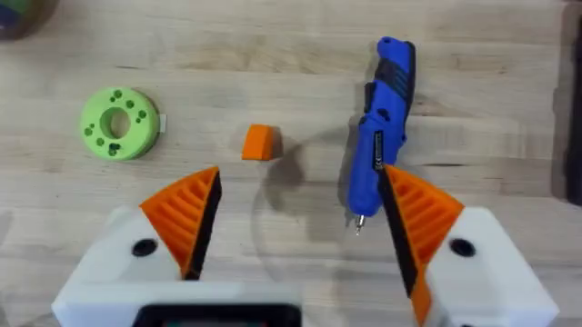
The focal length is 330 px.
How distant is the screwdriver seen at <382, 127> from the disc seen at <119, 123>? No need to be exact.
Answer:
I get 32 cm.
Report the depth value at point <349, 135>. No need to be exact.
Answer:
The camera is 41 cm from point <349, 135>.
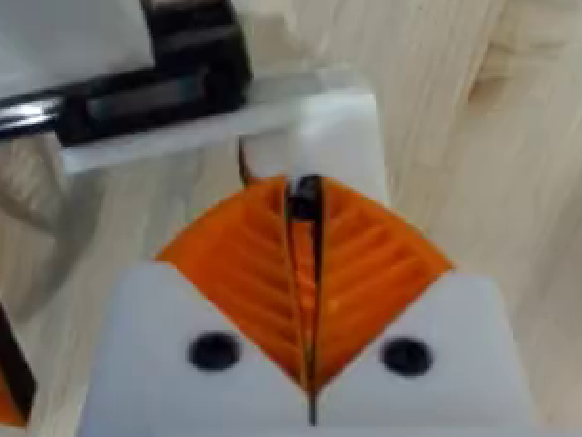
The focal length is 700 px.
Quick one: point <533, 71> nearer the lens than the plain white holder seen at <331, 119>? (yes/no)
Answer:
no
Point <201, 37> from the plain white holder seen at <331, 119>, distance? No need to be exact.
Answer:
4 cm
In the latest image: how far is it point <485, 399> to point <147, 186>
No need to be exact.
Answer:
Best guess: 29 cm.
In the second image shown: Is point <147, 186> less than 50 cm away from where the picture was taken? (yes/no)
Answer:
yes
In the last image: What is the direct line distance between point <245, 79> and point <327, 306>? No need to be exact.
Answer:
Straight line: 6 cm.
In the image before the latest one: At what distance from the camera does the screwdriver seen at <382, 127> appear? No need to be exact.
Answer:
Maybe 37 cm.
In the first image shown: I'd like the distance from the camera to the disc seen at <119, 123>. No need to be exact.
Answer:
41 cm, roughly.
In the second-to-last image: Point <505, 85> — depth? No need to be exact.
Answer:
40 cm from the camera.
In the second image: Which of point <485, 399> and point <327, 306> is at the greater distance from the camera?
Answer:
Looks like point <327, 306>.
